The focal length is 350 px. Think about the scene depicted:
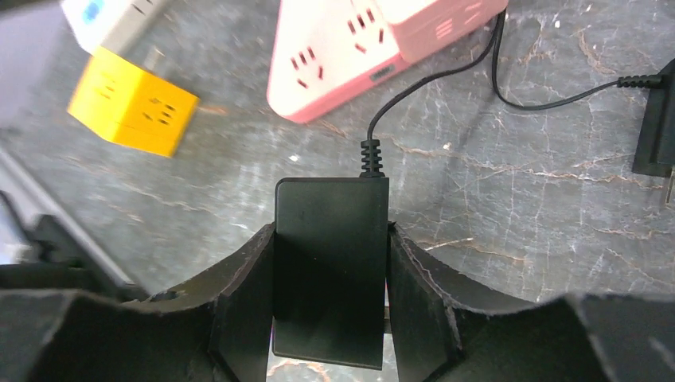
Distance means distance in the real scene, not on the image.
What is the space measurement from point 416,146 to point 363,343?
129mm

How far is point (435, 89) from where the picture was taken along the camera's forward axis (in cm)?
21.5

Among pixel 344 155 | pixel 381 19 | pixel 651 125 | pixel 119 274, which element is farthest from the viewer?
pixel 119 274

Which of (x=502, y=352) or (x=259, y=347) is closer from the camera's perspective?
(x=502, y=352)

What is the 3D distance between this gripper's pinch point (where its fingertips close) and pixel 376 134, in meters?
0.10

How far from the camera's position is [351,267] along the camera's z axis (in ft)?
0.41

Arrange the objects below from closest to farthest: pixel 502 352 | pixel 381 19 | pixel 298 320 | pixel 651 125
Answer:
pixel 502 352
pixel 298 320
pixel 651 125
pixel 381 19

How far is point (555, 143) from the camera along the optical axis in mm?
185

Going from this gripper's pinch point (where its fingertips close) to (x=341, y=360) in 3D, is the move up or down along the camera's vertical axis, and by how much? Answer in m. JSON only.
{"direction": "down", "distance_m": 0.046}

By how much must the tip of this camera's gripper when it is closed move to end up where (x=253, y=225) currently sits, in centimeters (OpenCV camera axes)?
(-6.0, 0.8, 10.7)

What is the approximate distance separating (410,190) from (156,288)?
22.6cm

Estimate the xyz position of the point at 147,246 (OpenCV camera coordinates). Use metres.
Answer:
(-0.164, 0.047, 0.298)

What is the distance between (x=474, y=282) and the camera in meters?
0.08

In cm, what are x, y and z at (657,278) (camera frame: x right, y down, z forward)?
(15.1, 4.1, 16.1)

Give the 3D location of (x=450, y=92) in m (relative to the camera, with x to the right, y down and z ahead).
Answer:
(0.070, -0.061, 0.211)

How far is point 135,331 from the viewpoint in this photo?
4.5 centimetres

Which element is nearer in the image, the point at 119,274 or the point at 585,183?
the point at 585,183

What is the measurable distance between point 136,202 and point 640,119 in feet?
1.20

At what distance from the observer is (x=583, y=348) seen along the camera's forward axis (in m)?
0.03

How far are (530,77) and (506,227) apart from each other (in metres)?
0.09

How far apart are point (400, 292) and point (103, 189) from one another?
0.34m

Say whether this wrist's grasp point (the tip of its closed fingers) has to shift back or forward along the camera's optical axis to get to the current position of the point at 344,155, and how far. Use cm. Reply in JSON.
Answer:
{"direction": "forward", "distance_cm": 8.5}

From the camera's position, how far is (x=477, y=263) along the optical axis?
0.631ft

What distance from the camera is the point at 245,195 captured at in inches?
10.35

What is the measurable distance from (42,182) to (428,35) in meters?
0.43

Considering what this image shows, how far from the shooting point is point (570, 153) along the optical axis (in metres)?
0.18
